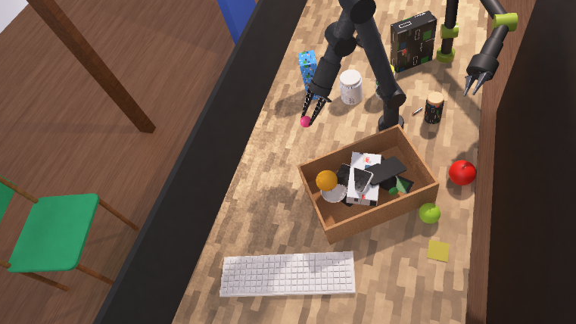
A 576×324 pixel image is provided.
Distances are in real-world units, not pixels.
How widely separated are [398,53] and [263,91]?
0.570m

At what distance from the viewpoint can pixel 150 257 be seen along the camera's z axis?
3.631 feet

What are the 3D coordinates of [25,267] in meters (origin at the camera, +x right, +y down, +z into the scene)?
(-1.372, 0.552, 2.061)

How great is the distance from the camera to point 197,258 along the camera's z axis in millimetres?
1354

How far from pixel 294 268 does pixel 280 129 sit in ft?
1.924

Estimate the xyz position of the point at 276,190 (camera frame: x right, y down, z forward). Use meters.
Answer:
(-0.042, 0.105, 1.442)

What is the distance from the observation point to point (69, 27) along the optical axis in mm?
2233

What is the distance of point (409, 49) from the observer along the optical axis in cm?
153.5

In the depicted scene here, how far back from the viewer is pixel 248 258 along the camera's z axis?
130.4 centimetres

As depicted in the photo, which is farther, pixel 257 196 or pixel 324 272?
pixel 257 196

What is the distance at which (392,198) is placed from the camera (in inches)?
52.18

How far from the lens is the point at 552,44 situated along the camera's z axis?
1.440 meters

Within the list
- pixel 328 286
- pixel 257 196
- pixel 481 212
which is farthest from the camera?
pixel 481 212

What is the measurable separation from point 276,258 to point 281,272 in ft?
0.163

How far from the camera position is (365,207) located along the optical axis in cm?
133.0

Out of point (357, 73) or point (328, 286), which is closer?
point (328, 286)

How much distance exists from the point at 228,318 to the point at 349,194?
1.776 feet

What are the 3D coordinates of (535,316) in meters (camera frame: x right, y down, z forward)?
(0.758, 0.474, 1.195)

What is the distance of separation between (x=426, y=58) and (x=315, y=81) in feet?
2.144

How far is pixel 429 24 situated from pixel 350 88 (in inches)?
14.91

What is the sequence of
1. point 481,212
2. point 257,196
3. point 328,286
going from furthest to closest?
point 481,212
point 257,196
point 328,286

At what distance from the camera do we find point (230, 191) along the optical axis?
1.483m

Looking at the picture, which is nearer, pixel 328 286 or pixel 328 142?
pixel 328 286
